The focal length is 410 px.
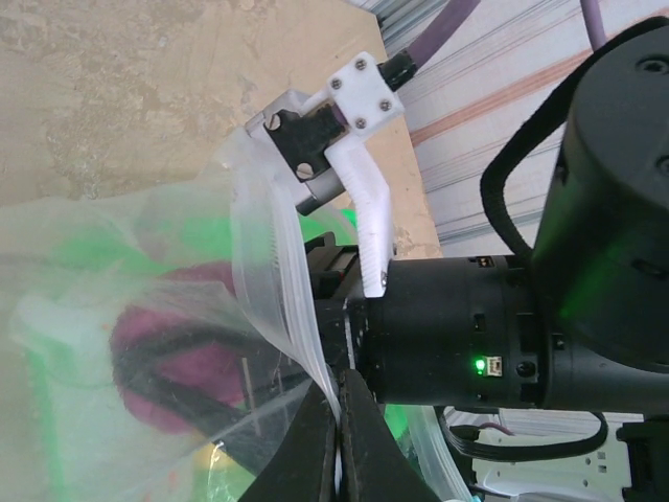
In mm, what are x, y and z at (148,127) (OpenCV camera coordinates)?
(-193, -129, 431)

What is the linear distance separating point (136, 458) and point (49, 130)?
0.296 meters

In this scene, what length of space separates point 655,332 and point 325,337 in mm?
84

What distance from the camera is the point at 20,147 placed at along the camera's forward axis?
1.136ft

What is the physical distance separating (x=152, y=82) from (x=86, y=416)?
339 millimetres

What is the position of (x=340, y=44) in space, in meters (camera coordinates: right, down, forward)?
(0.017, -0.355, 0.707)

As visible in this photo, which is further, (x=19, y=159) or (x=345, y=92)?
(x=19, y=159)

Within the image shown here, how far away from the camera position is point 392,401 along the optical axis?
0.155 m

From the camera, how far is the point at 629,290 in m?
0.091

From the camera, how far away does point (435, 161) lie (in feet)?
2.785

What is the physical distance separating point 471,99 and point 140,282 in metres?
0.684

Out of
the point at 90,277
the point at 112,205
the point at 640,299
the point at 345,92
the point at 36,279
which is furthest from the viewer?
the point at 112,205

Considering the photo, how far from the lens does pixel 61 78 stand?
380 mm

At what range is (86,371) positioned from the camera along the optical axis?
0.327 meters

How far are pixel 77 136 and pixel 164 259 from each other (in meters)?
0.140

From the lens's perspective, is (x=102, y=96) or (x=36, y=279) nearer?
(x=36, y=279)

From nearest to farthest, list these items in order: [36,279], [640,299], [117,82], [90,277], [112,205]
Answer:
[640,299] → [36,279] → [90,277] → [112,205] → [117,82]

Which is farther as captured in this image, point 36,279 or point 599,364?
point 36,279

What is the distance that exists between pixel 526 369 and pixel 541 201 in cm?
68.3

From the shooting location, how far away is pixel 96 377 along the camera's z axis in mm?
329

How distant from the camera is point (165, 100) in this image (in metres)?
0.451

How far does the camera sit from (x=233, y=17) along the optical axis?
0.547 m

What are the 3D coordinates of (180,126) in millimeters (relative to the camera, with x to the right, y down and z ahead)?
(-169, -138, 457)
